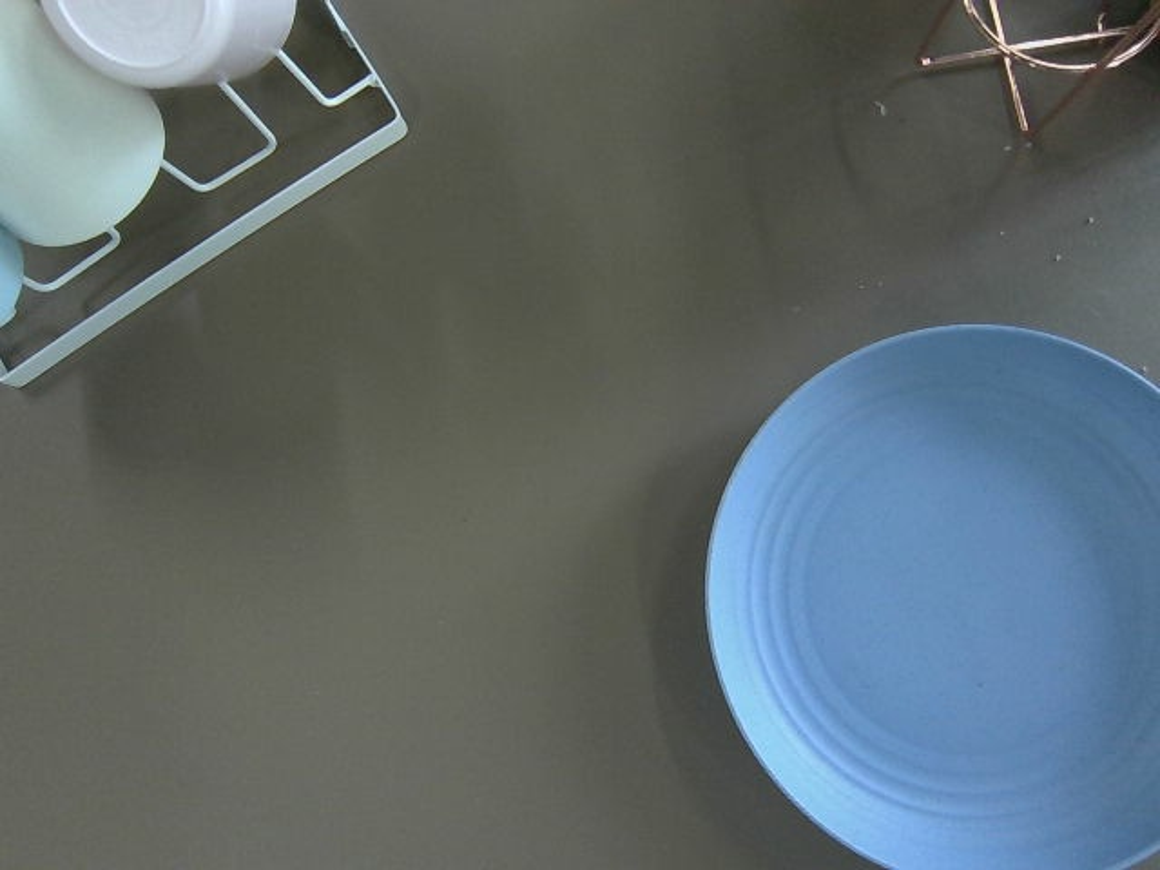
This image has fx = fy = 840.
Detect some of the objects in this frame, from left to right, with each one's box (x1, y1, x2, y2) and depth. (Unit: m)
1. white cup: [0, 0, 165, 246], 0.299 m
2. white dish rack: [0, 0, 408, 388], 0.415 m
3. light blue cup: [0, 227, 24, 324], 0.324 m
4. blue plate: [707, 326, 1160, 870], 0.370 m
5. copper wire stand: [915, 0, 1160, 141], 0.323 m

